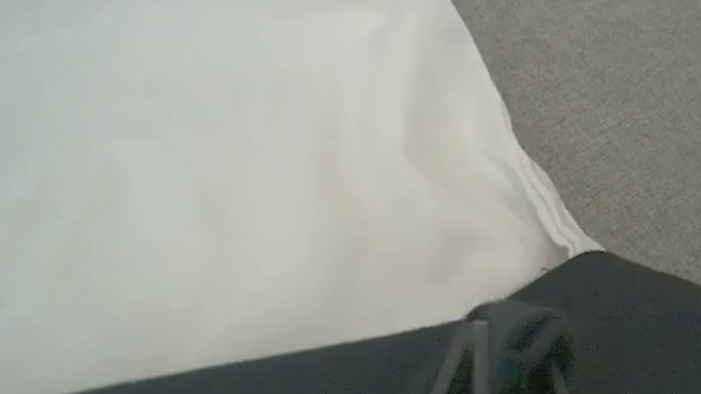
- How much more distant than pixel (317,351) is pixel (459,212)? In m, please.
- about 0.031m
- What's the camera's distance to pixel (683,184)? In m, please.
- about 0.198m
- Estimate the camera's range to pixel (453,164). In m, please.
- about 0.193m
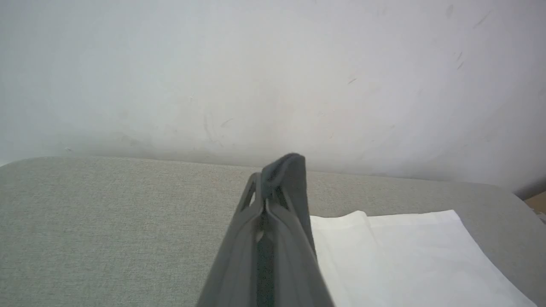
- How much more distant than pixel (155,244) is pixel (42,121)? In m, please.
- about 0.163m
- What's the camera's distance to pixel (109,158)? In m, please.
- about 0.320m
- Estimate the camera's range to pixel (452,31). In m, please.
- about 0.282m
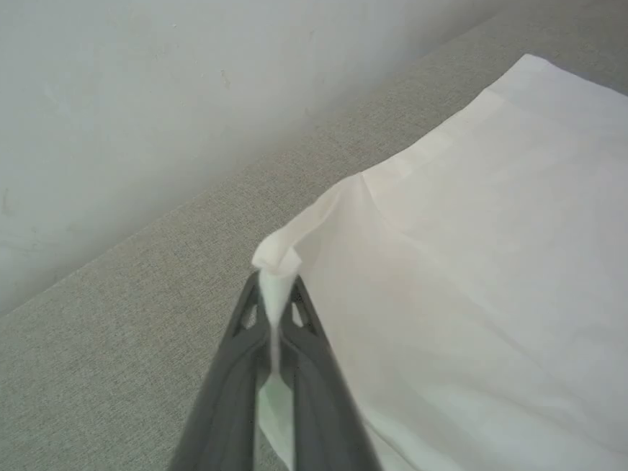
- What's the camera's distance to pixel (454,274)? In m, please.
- about 0.210m
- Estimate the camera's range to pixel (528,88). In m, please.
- about 0.296m
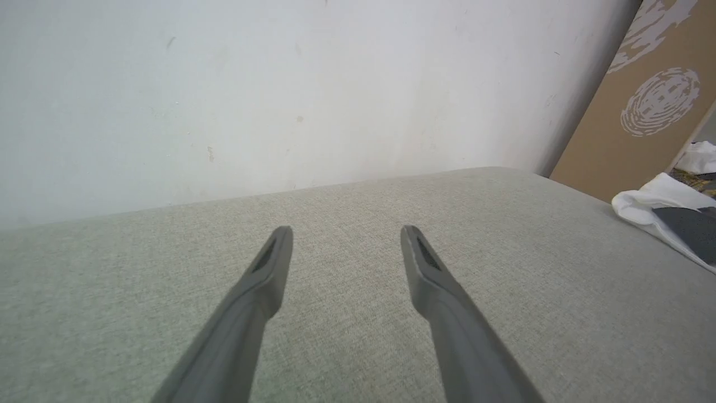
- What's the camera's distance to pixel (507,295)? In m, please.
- about 0.188m
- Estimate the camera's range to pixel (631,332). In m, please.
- about 0.168m
